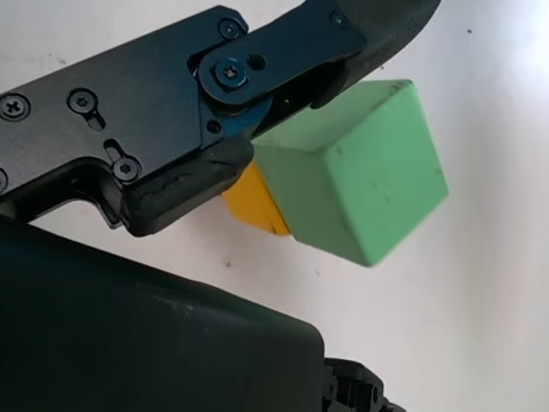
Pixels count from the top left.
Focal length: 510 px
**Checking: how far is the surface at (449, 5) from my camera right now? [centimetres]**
38 cm.

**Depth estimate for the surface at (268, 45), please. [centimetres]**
9 cm.

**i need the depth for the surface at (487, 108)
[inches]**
17 in.

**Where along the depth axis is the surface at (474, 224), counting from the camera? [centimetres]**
45 cm.

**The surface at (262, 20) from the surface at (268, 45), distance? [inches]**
9 in.

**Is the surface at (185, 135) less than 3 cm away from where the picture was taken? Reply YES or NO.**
NO.

